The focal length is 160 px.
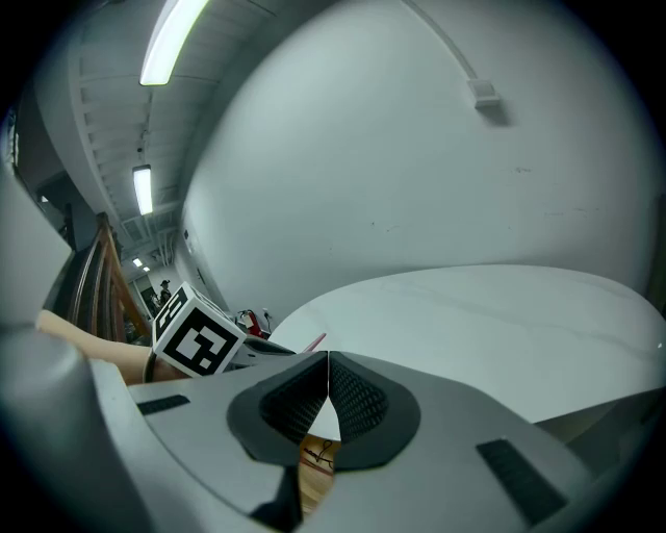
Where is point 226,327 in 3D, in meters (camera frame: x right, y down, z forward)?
(-0.098, 0.049, 0.128)

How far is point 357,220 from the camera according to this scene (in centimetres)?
64.6

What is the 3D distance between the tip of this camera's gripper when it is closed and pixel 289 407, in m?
0.05

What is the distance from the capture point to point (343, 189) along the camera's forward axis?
2.027ft

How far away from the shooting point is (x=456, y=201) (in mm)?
420

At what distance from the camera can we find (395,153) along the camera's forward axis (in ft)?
1.49

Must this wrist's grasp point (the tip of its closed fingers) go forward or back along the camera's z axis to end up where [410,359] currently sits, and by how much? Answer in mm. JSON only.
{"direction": "forward", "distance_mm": 153}

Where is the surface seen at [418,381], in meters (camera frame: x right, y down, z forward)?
(0.043, 0.052, 0.062)

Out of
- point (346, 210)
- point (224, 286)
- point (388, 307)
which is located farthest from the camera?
point (224, 286)

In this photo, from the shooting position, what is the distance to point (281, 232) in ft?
2.98

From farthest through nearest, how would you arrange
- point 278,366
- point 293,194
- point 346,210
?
point 293,194, point 346,210, point 278,366

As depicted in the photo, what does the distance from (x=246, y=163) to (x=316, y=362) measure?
121.3cm

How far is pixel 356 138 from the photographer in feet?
1.63

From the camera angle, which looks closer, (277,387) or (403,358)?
(277,387)

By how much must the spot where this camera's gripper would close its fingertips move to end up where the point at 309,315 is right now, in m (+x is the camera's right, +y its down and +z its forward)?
(-0.066, 0.088, 0.423)

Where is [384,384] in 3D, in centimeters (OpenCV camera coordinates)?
(2.6, 5.2, 6.4)

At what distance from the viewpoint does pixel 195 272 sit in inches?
103.92

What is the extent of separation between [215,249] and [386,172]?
186.7 cm

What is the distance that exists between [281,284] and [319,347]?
2.711ft

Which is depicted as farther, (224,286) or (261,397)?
(224,286)

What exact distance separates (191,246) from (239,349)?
306.5cm

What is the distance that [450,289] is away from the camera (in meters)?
0.40

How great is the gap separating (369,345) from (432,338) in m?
0.14

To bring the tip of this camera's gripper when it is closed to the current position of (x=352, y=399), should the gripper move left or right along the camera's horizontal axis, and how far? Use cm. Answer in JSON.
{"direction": "right", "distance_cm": 2.0}

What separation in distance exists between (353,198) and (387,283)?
37.6 cm

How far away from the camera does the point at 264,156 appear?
2.431 feet
